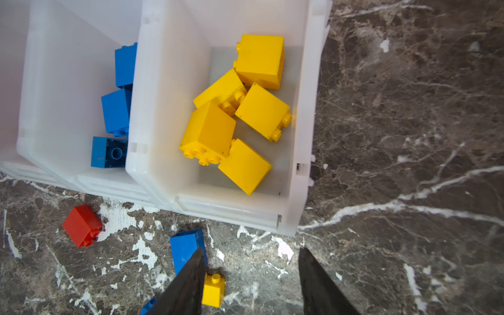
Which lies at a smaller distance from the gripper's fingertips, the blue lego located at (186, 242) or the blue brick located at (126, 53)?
the blue lego
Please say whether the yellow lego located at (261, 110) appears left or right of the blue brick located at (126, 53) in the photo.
right
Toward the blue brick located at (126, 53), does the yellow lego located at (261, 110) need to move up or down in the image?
up
